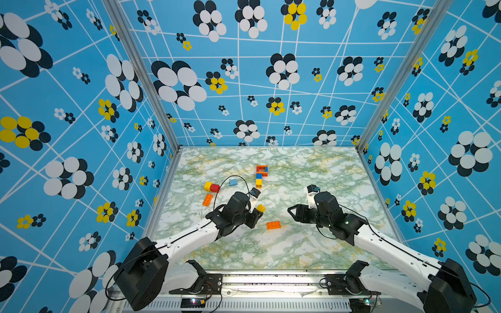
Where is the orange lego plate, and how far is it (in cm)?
(262, 169), 109.8 cm
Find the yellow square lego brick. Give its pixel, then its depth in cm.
(207, 186), 101.5 cm
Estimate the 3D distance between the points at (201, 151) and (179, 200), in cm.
34.4
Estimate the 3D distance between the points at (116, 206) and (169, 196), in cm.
26.9
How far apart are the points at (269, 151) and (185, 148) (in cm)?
52.9
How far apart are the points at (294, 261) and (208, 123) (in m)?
0.853
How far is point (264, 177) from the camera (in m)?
1.076
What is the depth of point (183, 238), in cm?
50.1
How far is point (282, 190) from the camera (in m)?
1.025
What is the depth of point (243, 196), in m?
0.675
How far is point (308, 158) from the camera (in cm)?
116.5
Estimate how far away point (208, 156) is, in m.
1.179
